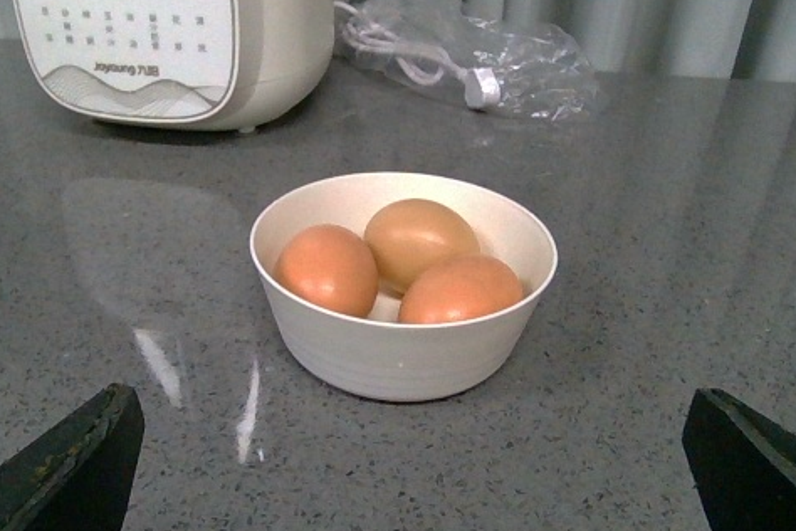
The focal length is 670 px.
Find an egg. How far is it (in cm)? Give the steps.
Position in the image: (324, 264)
Opposite edges: (284, 247), (379, 285)
Size in pixels = √((379 − 284)² + (285 − 247)²) = 102 px
Real size ≈ 4.1 cm
Distance from the camera = focal length × real size / size in pixels = 670 × 4.1 / 102 = 26.9 cm
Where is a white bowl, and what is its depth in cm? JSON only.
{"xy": [377, 357], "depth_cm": 22.6}
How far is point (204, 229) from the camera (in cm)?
36.2
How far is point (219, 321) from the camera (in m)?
0.291
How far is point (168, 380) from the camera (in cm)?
25.8
